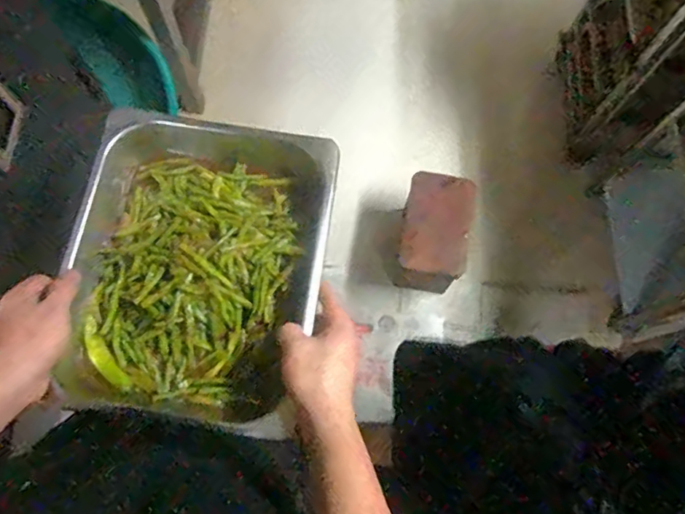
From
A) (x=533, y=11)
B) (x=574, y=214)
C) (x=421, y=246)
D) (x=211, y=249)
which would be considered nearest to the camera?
(x=211, y=249)

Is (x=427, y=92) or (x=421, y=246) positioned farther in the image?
(x=427, y=92)

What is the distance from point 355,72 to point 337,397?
192.8cm

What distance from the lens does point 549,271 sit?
1763 mm

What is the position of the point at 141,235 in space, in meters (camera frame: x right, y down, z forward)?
(-0.223, -0.025, 0.596)

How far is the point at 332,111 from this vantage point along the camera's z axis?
85.09 inches

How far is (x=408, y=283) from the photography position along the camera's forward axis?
1464 mm

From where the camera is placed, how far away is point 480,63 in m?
2.210

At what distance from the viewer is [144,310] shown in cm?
56.9

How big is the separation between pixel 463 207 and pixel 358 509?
41.71 inches

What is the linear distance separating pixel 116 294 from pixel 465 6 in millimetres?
2024

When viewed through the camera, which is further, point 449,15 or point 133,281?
point 449,15

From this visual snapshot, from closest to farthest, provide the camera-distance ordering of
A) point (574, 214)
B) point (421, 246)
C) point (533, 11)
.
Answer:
point (421, 246), point (574, 214), point (533, 11)

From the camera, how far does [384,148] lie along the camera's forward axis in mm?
2228

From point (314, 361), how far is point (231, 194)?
0.227m

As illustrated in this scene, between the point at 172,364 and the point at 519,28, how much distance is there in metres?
2.058

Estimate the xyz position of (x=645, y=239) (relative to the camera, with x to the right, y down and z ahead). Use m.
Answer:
(0.834, -0.051, 1.564)

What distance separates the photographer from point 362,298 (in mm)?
1591

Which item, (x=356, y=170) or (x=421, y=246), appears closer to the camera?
(x=421, y=246)

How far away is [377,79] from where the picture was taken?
2144mm

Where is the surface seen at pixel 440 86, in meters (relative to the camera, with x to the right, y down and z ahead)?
(0.378, -0.664, 2.136)

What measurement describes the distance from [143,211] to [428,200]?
961 mm

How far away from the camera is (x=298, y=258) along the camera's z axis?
598 millimetres
